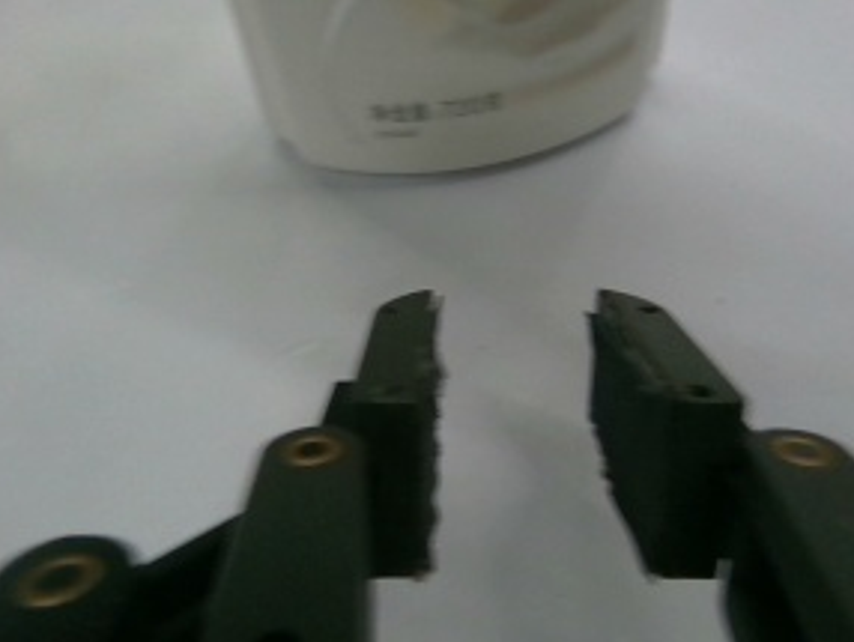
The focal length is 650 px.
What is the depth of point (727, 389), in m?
0.073
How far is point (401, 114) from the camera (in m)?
0.145
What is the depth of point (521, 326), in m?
0.143
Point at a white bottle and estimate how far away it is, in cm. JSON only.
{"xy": [443, 61], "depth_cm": 13.6}
